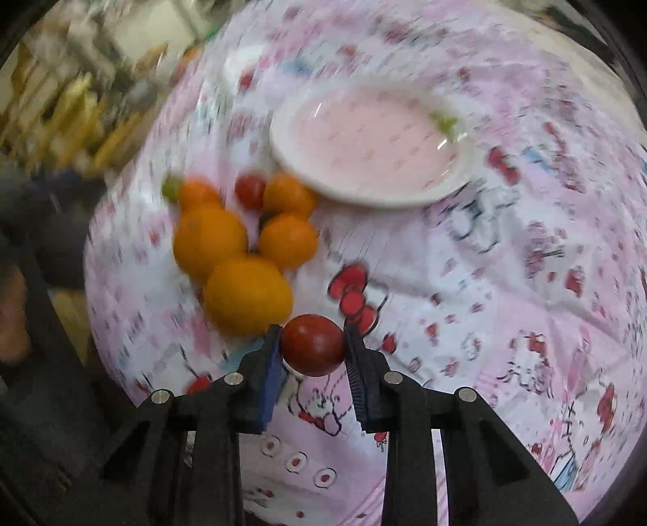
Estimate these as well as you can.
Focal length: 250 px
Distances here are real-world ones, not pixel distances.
As the crow flies, the spot at pixel column 426, row 133 to the spot at pixel column 380, row 219 is 5.1 in.
As the crow flies, the spot at pixel column 286, row 432 to the spot at pixel column 190, row 107 is 16.5 in.
As the crow flies, the spot at pixel column 345, row 266 to the spot at pixel column 345, row 472 is 6.7 in.
Between the spot at pixel column 190, row 107 and the spot at pixel column 380, row 219, the one that lies farther from the camera is the spot at pixel column 190, row 107.
The depth of the spot at pixel column 426, row 133 exceeds that of the spot at pixel column 286, row 432 by 2.4 in.
